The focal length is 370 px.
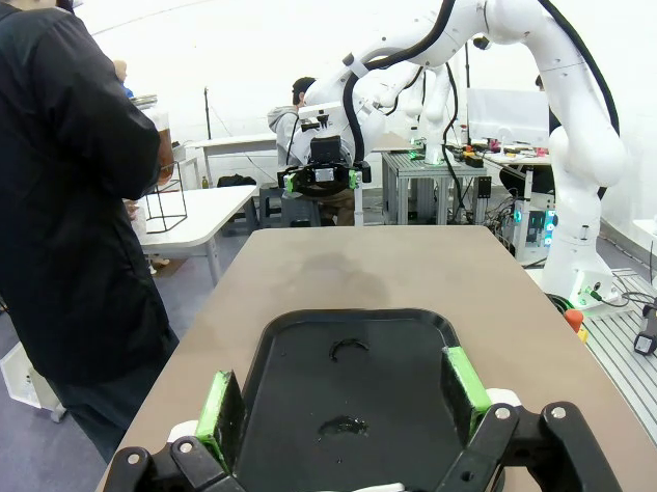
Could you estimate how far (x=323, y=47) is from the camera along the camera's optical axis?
3576 mm

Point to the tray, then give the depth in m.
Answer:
(412,351), 0.472 m

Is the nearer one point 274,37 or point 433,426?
point 433,426

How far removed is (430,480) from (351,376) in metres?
0.17

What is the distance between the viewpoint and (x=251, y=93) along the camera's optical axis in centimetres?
377.8

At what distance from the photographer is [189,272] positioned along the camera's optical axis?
2.78 metres

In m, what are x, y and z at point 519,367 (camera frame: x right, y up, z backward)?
(0.249, -0.156, -0.426)

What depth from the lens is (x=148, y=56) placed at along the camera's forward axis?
357.9 centimetres

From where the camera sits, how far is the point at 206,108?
383.4 centimetres

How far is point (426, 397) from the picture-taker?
0.39 meters

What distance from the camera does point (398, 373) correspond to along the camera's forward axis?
43.6cm

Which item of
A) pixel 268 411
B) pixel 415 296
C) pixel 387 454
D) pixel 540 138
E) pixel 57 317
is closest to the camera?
pixel 387 454

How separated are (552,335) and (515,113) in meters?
2.11

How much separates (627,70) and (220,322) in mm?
3648

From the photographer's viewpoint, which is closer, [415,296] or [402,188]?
[415,296]

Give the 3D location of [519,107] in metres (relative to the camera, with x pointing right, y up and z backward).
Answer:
(1.215, 0.905, -2.082)

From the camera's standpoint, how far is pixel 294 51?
359.6 cm

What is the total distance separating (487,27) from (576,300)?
605 millimetres
